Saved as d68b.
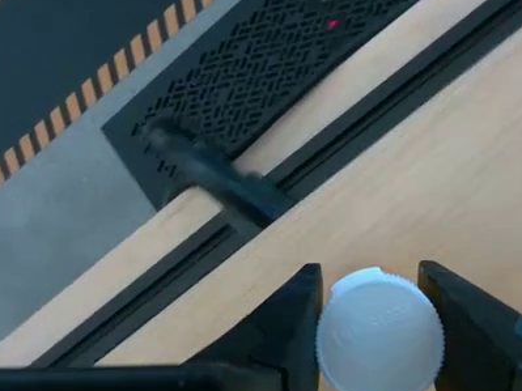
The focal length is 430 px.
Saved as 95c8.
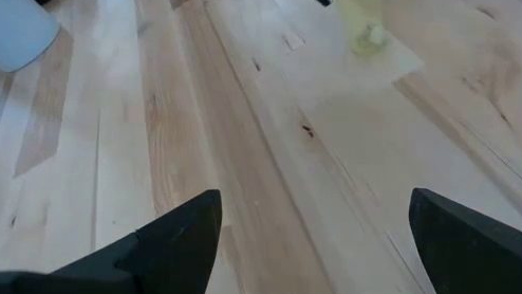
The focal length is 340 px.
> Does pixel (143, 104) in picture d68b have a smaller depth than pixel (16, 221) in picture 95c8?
no
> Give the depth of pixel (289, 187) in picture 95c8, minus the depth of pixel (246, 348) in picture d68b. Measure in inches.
4.4 inches
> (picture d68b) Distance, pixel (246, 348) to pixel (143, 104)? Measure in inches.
21.8 inches
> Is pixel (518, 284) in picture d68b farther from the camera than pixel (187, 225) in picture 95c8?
yes
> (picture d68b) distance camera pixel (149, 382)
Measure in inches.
1.5 inches
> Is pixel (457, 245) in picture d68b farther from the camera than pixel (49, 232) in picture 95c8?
no
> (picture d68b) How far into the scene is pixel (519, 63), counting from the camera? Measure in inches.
5.3 inches
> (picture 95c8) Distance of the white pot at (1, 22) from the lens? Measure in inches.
16.2 inches
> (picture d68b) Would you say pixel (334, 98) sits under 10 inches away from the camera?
yes
